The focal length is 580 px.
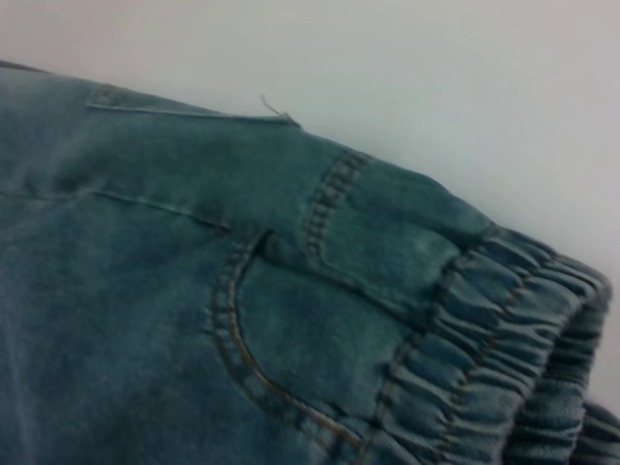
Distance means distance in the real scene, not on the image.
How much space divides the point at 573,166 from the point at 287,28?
0.564 ft

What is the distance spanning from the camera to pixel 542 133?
26.1 centimetres

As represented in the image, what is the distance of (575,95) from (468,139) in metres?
0.050

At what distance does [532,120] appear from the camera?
0.265 meters

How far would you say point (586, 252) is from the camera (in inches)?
9.14

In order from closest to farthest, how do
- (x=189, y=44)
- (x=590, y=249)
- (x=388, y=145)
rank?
(x=590, y=249) → (x=388, y=145) → (x=189, y=44)

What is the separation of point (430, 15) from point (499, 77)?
0.055m

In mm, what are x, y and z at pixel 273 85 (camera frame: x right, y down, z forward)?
(-23, -79, 315)

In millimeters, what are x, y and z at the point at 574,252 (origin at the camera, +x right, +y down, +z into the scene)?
(102, 7, 233)

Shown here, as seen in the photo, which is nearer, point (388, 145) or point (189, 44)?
point (388, 145)

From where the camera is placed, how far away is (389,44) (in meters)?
0.306

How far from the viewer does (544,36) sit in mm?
283

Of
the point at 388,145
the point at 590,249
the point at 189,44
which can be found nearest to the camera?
the point at 590,249

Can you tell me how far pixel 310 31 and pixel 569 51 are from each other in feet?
0.437

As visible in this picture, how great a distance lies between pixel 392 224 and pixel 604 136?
104 millimetres

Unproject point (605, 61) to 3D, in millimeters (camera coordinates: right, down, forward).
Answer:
(131, -78, 268)

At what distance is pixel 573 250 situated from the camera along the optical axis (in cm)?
23.4

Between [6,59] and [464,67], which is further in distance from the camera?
[6,59]

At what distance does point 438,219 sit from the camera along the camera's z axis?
0.220 m

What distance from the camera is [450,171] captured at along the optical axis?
0.264 metres

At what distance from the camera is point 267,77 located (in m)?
0.319

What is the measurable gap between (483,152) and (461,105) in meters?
0.029

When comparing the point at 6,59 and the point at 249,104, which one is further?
the point at 6,59
